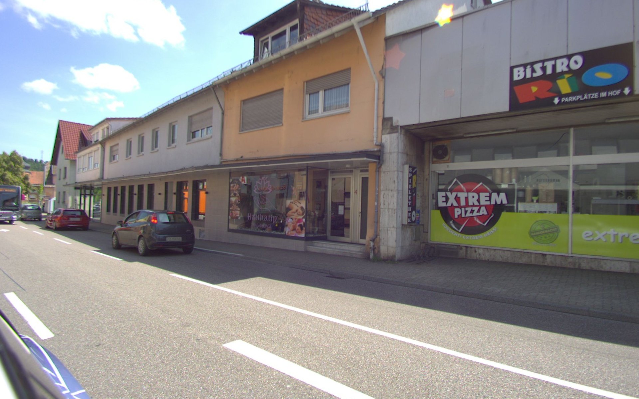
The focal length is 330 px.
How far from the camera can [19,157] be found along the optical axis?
2579 inches

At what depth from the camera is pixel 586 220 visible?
755cm

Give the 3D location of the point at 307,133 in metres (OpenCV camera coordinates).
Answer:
(-0.25, -2.10, 11.13)

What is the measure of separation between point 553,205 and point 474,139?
262 cm

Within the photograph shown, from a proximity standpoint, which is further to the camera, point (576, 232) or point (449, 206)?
point (449, 206)

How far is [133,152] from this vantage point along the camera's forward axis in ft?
74.4

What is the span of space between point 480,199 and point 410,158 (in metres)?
2.13

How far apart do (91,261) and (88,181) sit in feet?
87.5

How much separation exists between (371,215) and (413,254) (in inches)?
63.2

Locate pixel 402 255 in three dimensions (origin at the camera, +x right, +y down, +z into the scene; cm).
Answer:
(238, 151, 898)

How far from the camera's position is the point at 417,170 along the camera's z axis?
934 cm

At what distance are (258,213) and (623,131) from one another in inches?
461

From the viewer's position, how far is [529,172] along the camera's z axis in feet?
32.8

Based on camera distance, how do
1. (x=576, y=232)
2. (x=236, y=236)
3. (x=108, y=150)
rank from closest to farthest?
(x=576, y=232)
(x=236, y=236)
(x=108, y=150)

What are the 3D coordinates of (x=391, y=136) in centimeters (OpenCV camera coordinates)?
(210, -166, 911)

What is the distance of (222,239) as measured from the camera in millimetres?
13931

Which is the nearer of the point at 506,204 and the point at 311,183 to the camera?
the point at 506,204

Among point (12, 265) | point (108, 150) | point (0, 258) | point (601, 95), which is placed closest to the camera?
point (601, 95)

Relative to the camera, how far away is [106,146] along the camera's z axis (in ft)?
91.5

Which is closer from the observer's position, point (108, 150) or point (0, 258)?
point (0, 258)

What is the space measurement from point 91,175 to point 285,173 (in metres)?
25.8

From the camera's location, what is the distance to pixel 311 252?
10.9 m

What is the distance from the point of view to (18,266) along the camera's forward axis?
27.3 feet
